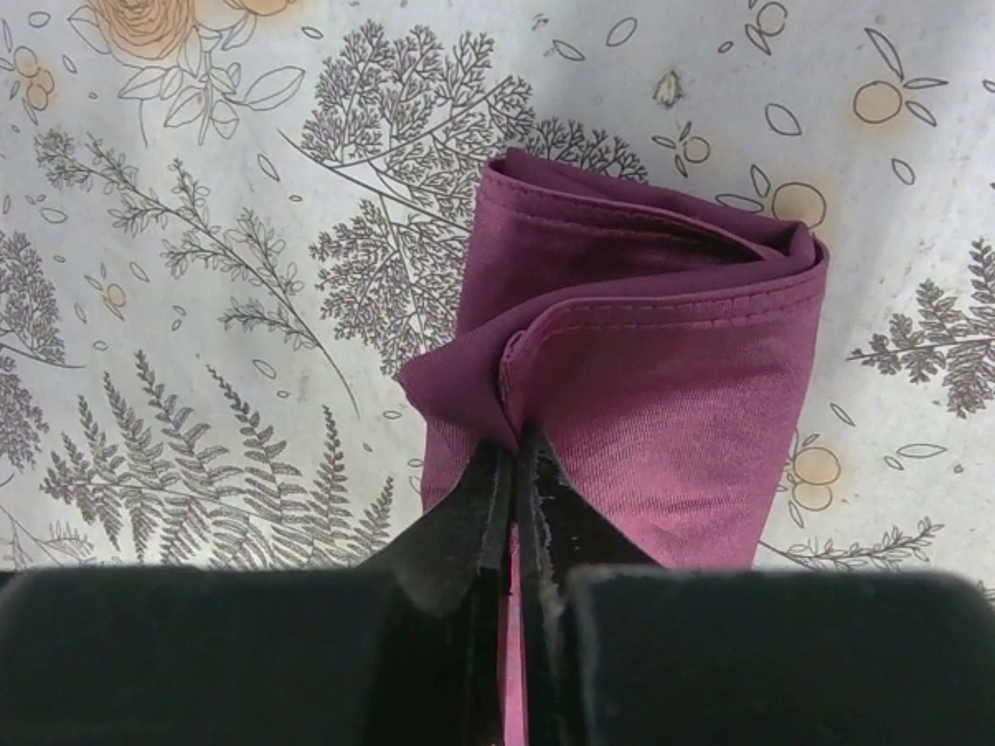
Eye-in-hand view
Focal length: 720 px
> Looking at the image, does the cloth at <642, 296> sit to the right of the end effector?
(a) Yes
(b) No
a
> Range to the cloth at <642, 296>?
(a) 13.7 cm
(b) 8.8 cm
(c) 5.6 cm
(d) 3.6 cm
a
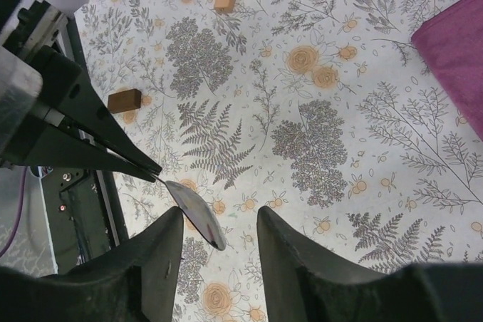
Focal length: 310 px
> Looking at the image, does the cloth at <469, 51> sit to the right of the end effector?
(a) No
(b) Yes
b
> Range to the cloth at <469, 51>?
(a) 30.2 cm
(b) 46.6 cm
a
